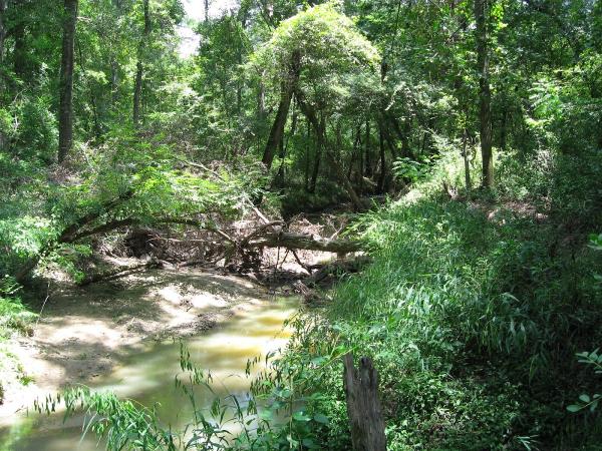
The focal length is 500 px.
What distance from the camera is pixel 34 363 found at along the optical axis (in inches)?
238

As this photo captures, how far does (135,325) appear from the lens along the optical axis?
8.01m

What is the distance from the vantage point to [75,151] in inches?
366

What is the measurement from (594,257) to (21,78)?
15.5m

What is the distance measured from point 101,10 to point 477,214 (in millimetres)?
14308

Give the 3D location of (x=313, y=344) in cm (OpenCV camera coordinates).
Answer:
(14, 134, 565)

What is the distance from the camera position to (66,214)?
7.70 m

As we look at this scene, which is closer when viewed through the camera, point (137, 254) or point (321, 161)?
point (137, 254)

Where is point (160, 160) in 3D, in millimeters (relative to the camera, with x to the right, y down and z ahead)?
(-2494, -1145, 8859)

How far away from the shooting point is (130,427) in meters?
3.22

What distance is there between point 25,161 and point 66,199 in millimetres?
5693

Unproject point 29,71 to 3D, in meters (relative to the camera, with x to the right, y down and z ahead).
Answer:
(-8.52, -4.83, 15.72)

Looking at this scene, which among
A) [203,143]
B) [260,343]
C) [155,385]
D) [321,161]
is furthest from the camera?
[321,161]

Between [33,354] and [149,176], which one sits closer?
[33,354]

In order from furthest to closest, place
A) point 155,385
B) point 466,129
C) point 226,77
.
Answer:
point 226,77
point 466,129
point 155,385

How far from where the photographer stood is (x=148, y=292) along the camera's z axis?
940 centimetres

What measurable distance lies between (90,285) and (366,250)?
524 cm

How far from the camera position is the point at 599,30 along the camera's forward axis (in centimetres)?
877

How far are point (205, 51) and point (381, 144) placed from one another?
8873 millimetres

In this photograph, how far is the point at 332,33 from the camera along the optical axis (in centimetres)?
1373

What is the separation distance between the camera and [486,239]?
696 centimetres

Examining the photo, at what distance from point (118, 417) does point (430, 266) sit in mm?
4339

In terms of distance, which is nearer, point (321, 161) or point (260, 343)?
point (260, 343)
